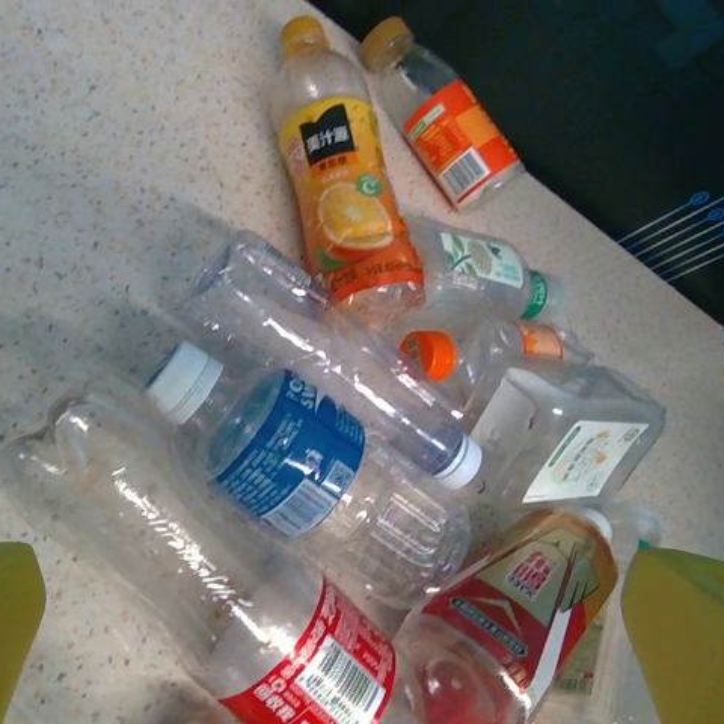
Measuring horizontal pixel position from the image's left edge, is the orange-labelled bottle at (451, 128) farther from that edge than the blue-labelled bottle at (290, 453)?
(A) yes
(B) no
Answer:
A
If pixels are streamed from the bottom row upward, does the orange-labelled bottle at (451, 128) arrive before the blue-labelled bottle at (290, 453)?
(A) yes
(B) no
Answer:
B
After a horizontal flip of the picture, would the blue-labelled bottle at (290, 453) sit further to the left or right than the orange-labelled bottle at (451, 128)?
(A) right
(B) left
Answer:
A
